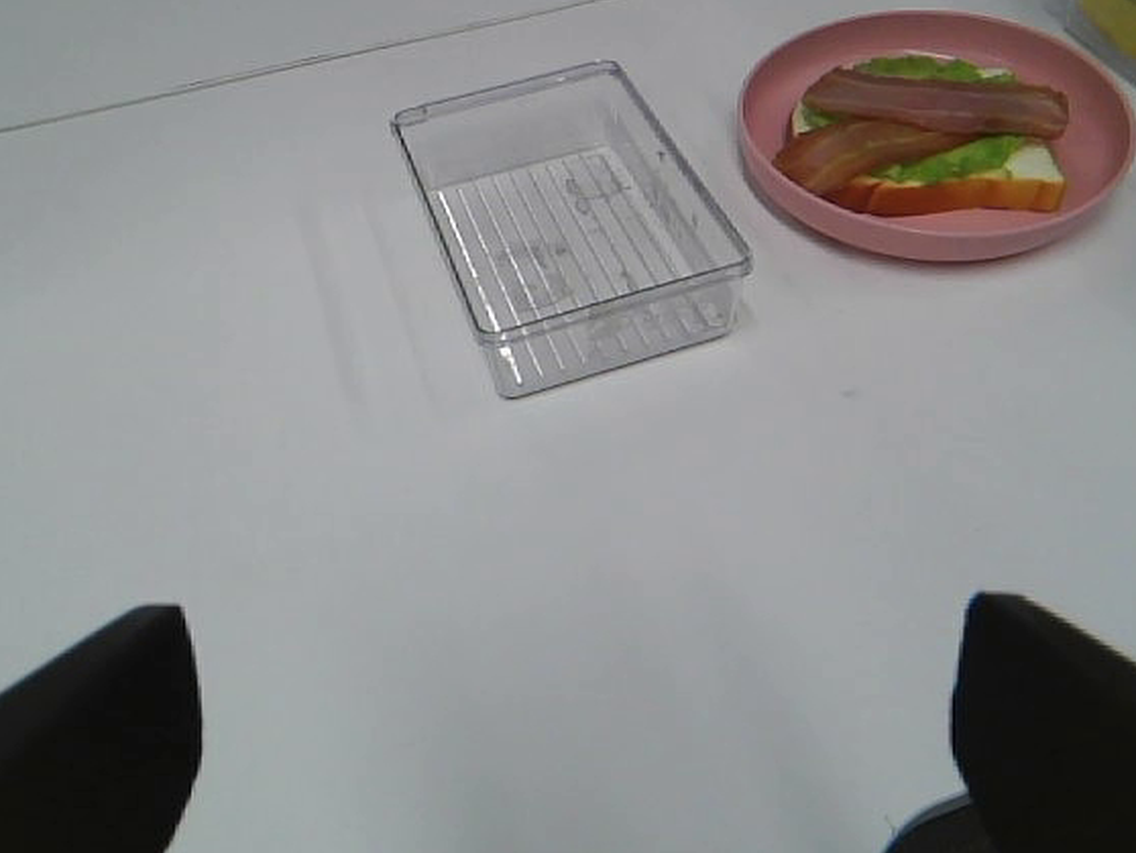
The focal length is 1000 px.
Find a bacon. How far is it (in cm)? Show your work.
Pixel: (937, 104)
Edge pixels: (805, 94), (1067, 114)
Apparent size = √((1067 − 805)² + (114 − 94)²) = 263 px
True size ≈ 13.8 cm
Depth = focal length × true size ÷ apparent size = 1000 × 13.8 ÷ 263 = 52.5 cm
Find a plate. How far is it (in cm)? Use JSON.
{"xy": [1096, 145], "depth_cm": 54.9}
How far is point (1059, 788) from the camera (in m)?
0.100
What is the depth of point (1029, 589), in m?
0.395
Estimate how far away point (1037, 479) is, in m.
0.430
